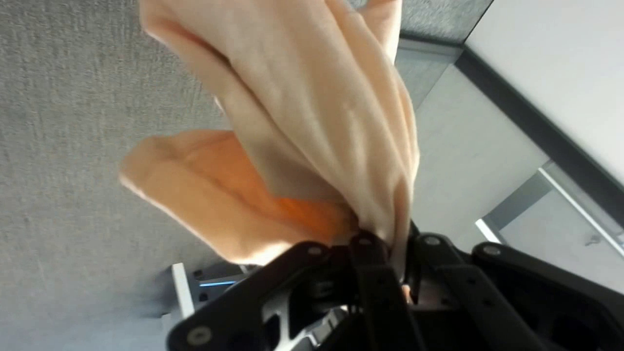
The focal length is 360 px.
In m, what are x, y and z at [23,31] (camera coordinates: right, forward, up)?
(-0.741, 0.917, 0.375)

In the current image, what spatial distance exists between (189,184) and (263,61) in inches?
2.48

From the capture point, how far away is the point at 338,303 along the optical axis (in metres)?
0.12

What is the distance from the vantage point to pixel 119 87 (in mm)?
1161

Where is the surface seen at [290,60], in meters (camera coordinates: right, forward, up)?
(-0.009, 0.137, 0.045)

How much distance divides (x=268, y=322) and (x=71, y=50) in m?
1.19

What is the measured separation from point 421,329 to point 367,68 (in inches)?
3.85

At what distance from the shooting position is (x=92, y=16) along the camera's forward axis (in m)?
0.96

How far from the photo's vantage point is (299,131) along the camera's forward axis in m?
0.14

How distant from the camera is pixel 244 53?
14.0cm

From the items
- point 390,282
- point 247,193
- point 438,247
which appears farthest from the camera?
point 247,193

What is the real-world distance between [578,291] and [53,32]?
1214 millimetres

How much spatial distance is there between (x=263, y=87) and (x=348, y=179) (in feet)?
0.16

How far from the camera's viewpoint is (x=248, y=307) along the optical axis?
93 millimetres

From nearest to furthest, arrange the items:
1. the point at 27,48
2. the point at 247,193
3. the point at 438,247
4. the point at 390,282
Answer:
the point at 390,282
the point at 438,247
the point at 247,193
the point at 27,48

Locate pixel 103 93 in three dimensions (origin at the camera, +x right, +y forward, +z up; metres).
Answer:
(-0.674, 1.150, 0.270)

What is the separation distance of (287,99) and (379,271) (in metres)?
0.07

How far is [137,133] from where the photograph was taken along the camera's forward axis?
135.8cm

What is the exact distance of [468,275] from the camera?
0.328 ft

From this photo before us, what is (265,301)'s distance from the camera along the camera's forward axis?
95 millimetres

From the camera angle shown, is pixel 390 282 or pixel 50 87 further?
pixel 50 87

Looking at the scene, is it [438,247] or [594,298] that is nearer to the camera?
[594,298]

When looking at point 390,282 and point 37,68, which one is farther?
point 37,68
